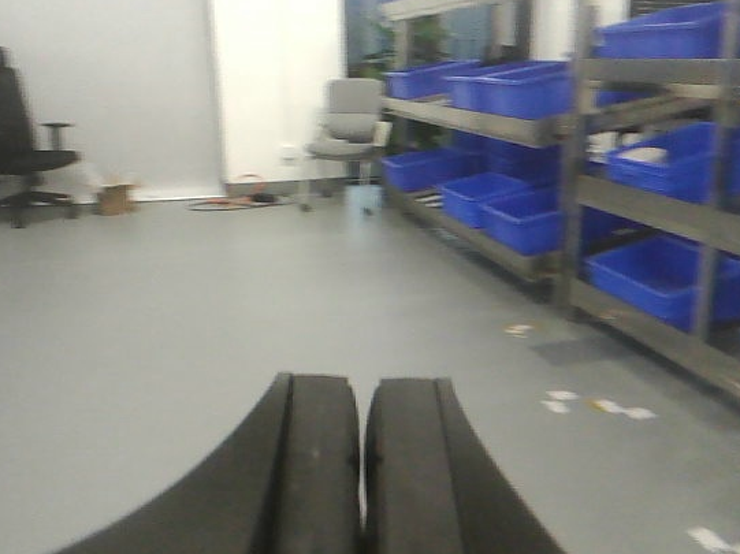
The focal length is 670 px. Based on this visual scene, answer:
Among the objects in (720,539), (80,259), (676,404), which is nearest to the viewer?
(720,539)

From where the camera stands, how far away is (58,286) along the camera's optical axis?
9.827 ft

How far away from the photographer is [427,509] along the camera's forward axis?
7.9 cm

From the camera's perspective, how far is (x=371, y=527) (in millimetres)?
78

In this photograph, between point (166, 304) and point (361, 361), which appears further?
point (166, 304)

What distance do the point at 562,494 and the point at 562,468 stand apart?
4.27 inches

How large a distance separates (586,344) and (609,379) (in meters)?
0.255

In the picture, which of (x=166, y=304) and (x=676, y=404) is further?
(x=166, y=304)

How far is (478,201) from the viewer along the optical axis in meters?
3.007

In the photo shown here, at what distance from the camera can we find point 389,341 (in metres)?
2.392

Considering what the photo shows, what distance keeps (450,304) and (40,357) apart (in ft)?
5.006

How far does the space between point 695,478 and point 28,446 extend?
168.9cm

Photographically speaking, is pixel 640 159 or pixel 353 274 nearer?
pixel 640 159

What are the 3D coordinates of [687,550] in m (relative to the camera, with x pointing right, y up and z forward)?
(0.653, -0.564, 1.435)

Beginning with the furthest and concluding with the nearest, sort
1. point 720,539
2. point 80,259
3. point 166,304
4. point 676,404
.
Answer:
point 80,259, point 166,304, point 676,404, point 720,539

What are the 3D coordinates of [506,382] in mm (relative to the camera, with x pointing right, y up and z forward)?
(421, -324, 2106)

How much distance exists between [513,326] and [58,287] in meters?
1.983

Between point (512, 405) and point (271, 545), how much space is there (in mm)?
1979

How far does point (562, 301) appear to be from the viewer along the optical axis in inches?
102.89

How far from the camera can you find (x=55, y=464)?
169.2 centimetres

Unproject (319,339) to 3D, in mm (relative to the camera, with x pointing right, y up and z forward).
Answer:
(-182, -224, 2402)

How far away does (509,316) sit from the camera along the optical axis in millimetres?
2593

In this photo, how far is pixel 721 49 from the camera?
1.942 m
